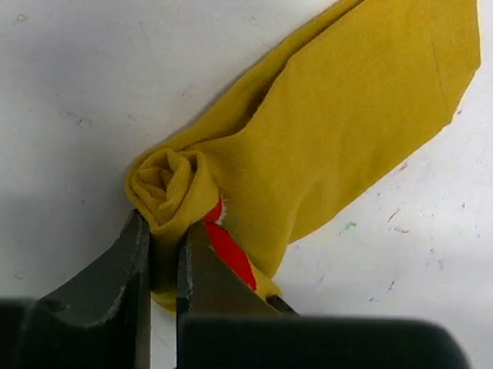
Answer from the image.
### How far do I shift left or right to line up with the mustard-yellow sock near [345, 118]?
6.7 centimeters right or so.

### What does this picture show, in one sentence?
It shows a dark gripper around the crumpled end of a yellow, sock-like piece of fabric with some red on it, lying on a marked white surface.

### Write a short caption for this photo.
Gripper at a bunched mustard-yellow cloth

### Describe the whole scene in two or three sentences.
A mustard-yellow piece of fabric that looks like a sock lies on a white surface, with one end bunched up between the dark fingers of a gripper. A patch of red shows near the bunched end. The surface has small specks and coloured marks on it.

